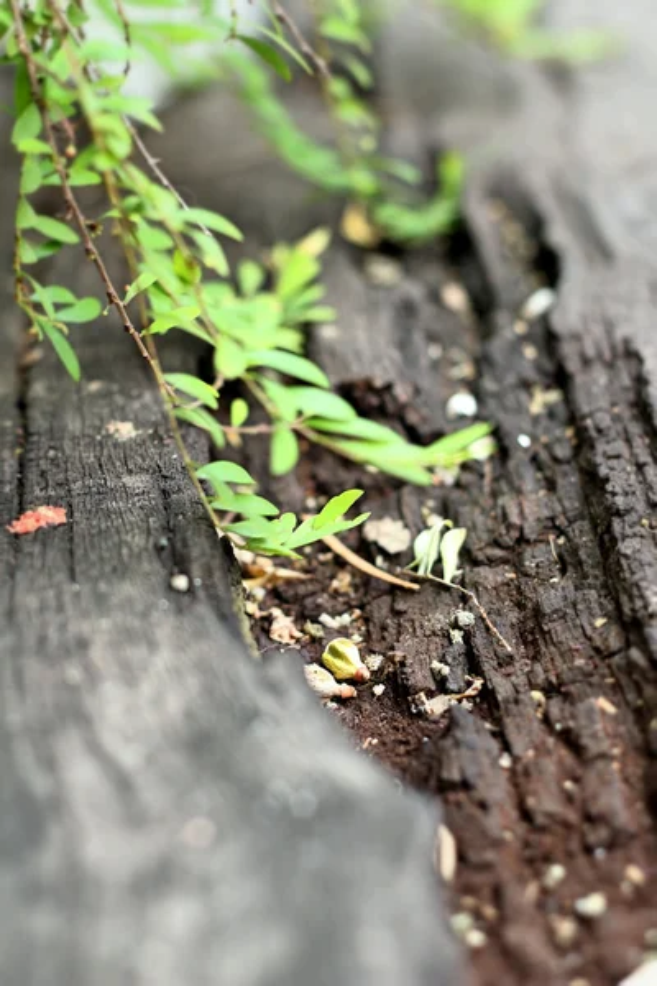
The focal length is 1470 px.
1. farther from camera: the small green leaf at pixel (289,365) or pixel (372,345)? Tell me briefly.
I'd go with pixel (372,345).
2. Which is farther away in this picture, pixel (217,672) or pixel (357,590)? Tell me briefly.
Pixel (357,590) is the more distant one.
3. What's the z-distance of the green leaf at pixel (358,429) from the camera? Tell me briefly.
The green leaf at pixel (358,429) sits about 23.7 centimetres away.
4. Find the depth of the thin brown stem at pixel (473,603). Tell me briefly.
About 22.4 centimetres from the camera.
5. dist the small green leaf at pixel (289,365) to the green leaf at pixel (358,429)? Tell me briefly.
It's about 1.9 centimetres.
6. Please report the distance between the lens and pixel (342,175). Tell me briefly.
30.1 centimetres.
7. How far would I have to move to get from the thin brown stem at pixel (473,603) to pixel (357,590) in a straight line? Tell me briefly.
Roughly 2.1 centimetres in a straight line.
